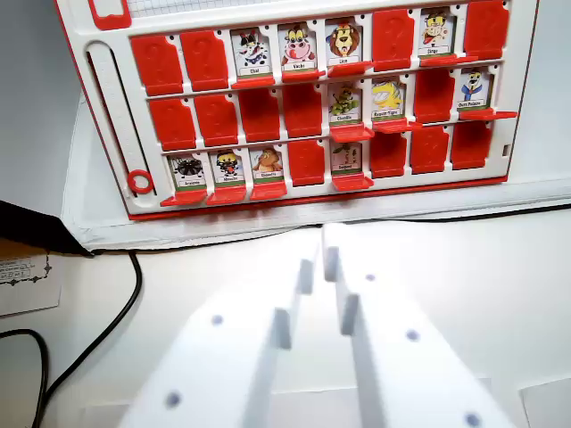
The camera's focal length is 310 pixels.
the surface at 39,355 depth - 24.0 centimetres
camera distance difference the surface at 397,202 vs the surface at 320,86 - 3.8 centimetres
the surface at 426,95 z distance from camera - 23.1 centimetres
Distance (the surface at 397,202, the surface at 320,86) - 11.6 centimetres
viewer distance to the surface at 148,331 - 24.7 centimetres
